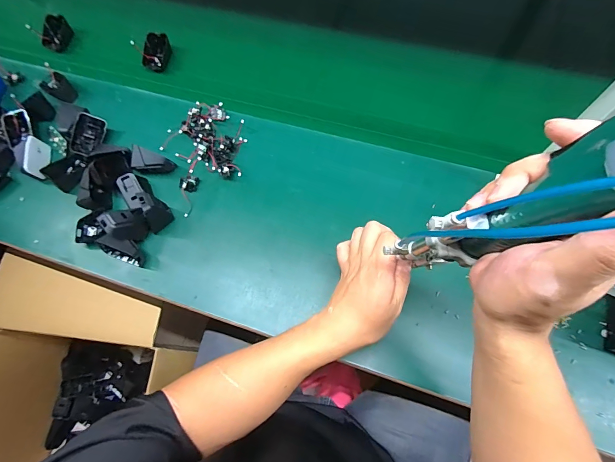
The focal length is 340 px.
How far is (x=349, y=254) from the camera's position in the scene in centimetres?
41.7

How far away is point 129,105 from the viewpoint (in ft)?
2.15

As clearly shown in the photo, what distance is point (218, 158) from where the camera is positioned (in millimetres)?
581

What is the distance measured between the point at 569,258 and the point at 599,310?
41.1 centimetres

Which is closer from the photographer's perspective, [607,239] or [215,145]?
[607,239]

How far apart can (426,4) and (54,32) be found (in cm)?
91.4

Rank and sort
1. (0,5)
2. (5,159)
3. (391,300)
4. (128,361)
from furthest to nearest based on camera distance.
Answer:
(0,5)
(128,361)
(5,159)
(391,300)

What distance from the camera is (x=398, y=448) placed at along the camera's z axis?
526 millimetres

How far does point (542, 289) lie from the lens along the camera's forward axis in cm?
17.7

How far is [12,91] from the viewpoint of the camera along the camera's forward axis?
646 mm

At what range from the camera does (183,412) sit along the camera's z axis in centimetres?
35.2

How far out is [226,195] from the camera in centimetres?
56.8

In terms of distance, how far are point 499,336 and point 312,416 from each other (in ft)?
1.16

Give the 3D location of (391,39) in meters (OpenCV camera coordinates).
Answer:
(0.256, -0.588, 1.053)

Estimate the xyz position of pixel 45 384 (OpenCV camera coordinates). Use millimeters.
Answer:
(-559, 328, 731)

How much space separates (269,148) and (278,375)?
14.97 inches

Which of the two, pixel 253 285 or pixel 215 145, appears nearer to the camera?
pixel 253 285

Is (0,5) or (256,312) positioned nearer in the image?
(256,312)

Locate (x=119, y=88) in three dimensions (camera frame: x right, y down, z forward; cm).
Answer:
(-36.3, -27.6, 66.2)

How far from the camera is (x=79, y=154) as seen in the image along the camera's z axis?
602 mm

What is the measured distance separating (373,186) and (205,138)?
0.29 metres

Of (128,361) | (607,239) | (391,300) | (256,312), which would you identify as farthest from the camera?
(128,361)

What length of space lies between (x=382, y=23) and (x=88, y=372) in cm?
126.3
